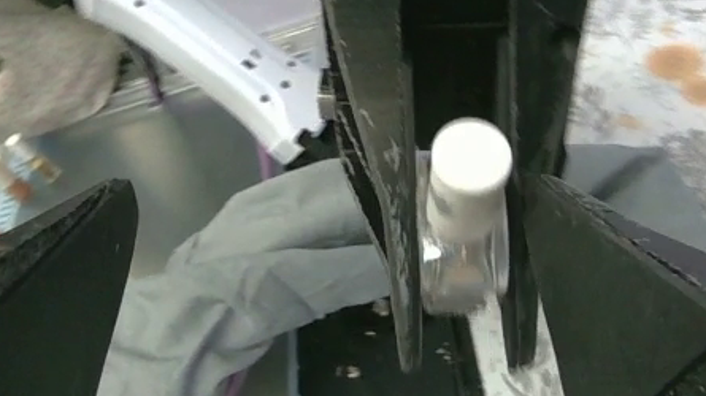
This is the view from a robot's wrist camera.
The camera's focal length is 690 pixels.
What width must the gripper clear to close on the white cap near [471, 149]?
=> 1.4 centimeters.
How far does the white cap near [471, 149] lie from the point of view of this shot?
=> 13.5 centimeters.
